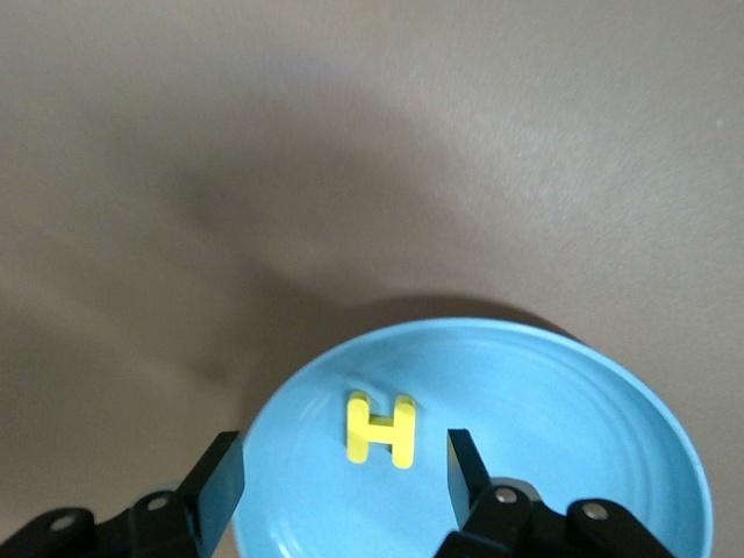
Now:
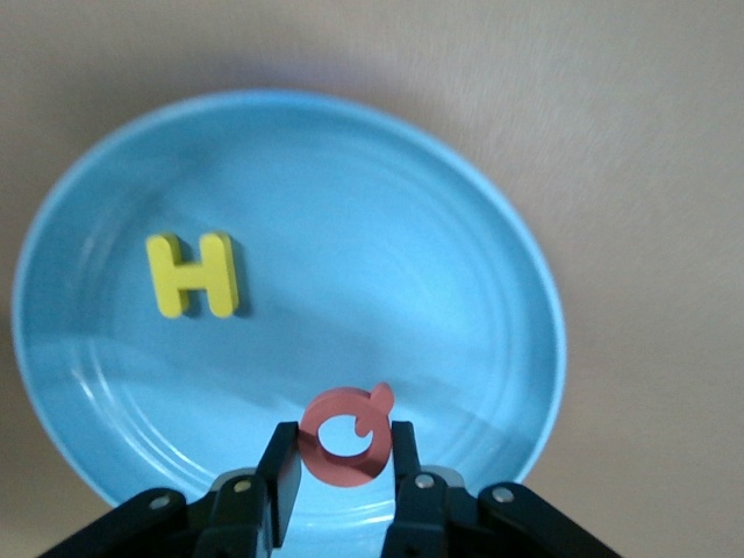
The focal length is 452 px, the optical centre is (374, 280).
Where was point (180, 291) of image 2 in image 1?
[370, 443]
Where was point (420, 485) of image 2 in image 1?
on the gripper
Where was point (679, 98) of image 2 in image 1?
out of view
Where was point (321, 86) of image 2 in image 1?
[515, 297]
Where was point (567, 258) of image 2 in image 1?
[706, 448]
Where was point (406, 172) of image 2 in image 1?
[579, 372]
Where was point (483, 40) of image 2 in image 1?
[655, 276]
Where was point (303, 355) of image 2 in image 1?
hidden
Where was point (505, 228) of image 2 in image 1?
[666, 433]
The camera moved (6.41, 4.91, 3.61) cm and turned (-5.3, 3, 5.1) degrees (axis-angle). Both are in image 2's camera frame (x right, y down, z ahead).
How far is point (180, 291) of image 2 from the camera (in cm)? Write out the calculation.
Match in image 1: (370, 443)
Lens distortion: small
Without the rotation = (370, 443) rotated by (5.3, -3, -5.1) degrees = (359, 398)
Disparity in x = 359 − 180 = 179 px
Pixels from centre = 359 − 374 = -15 px
Depth = (focal length × move right − pixels from centre × move ahead) ÷ disparity = (452 × 6.41 − (-15) × 3.61) ÷ 179 = (2897.32 − (-54.15)) ÷ 179 = 2951.47 ÷ 179 = 16.5 cm
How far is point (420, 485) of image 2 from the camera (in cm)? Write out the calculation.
Match in image 1: it moves with the camera, so can't triangulate
Depth ≈ 11.4 cm
